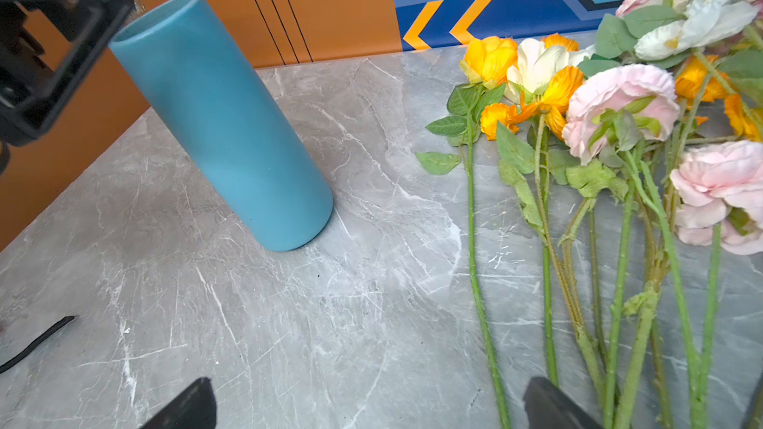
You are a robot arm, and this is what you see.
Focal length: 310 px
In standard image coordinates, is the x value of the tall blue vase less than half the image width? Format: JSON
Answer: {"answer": "yes"}
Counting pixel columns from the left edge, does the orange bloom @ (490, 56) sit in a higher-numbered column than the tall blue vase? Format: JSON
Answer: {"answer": "yes"}
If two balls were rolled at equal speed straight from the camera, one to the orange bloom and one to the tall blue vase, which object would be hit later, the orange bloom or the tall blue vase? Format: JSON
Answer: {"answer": "the orange bloom"}
